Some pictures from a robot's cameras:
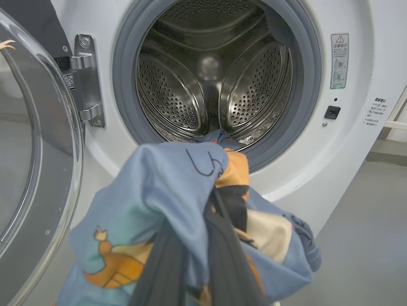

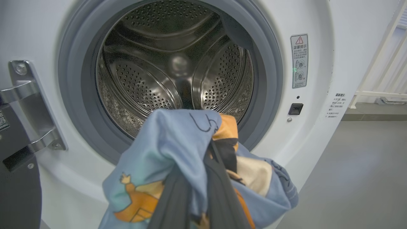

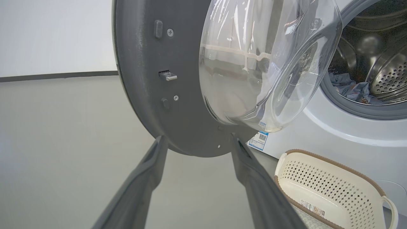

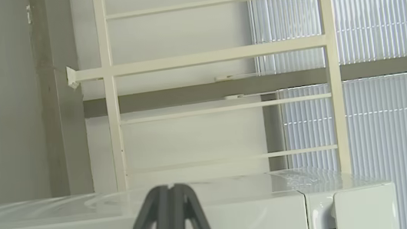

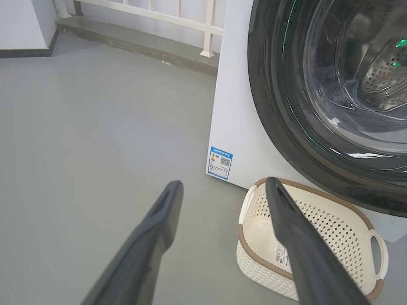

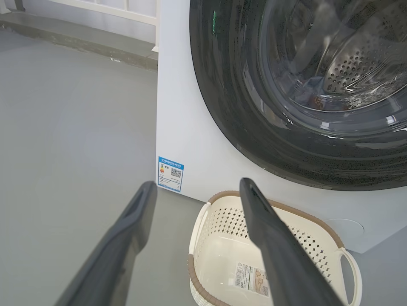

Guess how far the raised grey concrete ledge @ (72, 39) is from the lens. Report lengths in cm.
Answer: 105 centimetres
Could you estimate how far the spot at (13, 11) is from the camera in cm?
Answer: 120 centimetres
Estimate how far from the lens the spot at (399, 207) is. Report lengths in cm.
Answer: 39 centimetres
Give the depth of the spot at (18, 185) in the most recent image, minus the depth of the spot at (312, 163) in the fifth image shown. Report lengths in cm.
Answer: 12 centimetres
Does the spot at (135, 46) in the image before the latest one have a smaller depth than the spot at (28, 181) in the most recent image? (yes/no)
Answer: no
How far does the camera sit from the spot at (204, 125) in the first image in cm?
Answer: 63 centimetres
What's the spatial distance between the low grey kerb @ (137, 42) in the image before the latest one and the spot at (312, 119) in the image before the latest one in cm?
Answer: 115 centimetres
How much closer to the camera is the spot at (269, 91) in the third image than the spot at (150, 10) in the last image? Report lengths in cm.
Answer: 76 centimetres
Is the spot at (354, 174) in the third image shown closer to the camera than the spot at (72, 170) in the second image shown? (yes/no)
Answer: no
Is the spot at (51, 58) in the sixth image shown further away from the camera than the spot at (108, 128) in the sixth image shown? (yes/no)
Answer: yes
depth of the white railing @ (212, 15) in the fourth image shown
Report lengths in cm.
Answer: 124 centimetres
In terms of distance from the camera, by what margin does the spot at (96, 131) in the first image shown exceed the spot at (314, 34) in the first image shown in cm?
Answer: 7 centimetres
